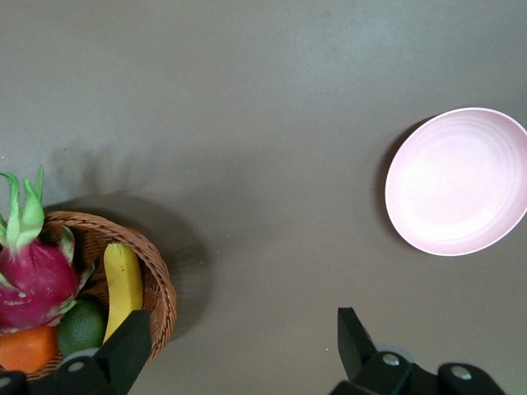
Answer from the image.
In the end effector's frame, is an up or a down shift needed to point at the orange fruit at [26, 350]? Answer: You'd move down.
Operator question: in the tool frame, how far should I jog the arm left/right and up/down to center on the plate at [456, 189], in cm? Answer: The alignment correction needed for the plate at [456, 189] in gripper coordinates is 27.3 cm right and 4.1 cm up.
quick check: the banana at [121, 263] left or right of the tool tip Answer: Easy: left.
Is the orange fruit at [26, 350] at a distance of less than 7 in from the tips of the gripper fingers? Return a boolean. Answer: false
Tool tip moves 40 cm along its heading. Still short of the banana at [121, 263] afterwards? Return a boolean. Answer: false
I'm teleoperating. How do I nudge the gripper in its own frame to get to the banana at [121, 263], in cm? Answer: It's 16.3 cm left, 4.5 cm down and 22.1 cm forward.
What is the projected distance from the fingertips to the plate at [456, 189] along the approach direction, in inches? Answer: I'd say 10.6 in.
